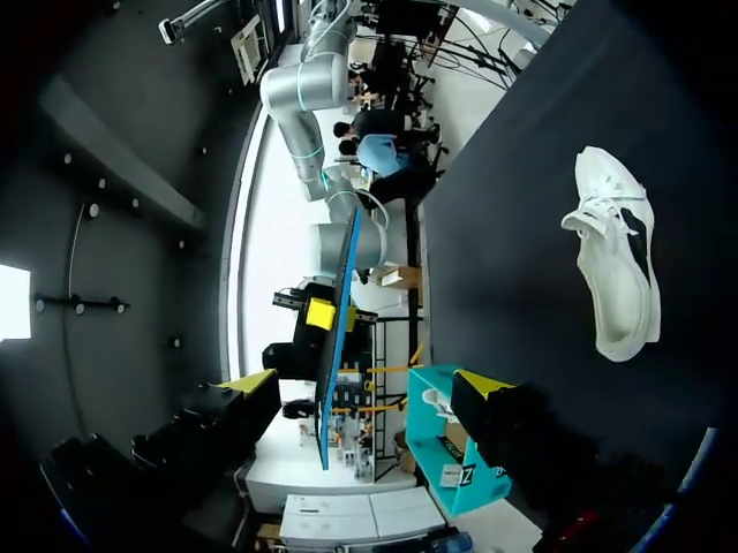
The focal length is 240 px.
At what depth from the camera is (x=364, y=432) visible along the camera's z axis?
8.821ft

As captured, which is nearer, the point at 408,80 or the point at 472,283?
the point at 472,283

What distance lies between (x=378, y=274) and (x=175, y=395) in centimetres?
323.9

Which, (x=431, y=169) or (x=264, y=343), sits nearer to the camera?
(x=431, y=169)

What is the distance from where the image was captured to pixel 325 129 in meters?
3.58

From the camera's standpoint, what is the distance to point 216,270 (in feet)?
9.08

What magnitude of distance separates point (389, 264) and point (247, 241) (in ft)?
6.88

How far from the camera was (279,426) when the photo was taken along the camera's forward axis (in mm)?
3002

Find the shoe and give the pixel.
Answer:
[617,271]

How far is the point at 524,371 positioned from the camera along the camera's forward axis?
0.41 metres

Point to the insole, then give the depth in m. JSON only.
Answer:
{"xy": [339, 333], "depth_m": 0.178}

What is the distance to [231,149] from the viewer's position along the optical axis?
2.95 m

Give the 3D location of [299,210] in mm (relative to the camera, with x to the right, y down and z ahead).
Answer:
(-993, -1060, 3382)

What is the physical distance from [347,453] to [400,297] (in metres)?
2.44

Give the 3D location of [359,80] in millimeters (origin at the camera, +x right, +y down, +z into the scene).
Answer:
(-103, -2745, 2458)

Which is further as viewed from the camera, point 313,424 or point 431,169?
point 313,424

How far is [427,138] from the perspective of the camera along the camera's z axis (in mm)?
2533

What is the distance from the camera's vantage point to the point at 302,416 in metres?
2.35

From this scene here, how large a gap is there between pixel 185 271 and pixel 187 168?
4.711 feet
